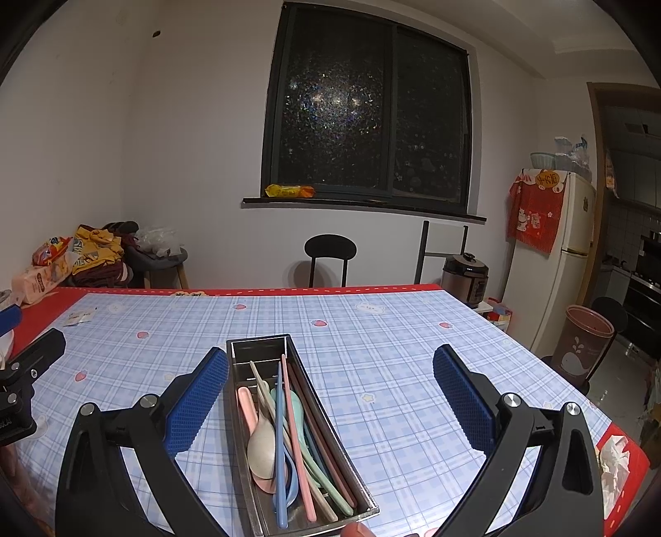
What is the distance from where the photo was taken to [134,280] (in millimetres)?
876

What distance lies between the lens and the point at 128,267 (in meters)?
0.81

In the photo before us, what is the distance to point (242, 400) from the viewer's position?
0.27 m

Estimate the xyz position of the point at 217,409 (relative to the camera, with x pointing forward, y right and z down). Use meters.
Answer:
(0.265, -0.139, 0.169)

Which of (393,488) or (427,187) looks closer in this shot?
(393,488)

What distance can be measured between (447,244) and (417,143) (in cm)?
69.9

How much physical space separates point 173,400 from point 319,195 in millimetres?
1381

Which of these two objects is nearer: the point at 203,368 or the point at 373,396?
the point at 203,368

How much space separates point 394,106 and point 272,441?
1703mm

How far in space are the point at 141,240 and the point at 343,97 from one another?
1.34 m

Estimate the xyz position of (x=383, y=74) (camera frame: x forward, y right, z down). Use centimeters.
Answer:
(122.0, 35.0, -127.3)

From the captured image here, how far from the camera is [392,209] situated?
4.614 ft

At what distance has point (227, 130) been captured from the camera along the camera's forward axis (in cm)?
109.2

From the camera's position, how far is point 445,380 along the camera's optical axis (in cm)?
8.7

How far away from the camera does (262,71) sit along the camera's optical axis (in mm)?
1017

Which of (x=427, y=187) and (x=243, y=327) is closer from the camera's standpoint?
(x=243, y=327)

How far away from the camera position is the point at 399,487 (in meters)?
0.18

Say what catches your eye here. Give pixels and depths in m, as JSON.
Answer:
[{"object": "steel utensil tray", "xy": [264, 487], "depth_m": 0.167}, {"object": "cream spoon", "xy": [261, 446], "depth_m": 0.196}]
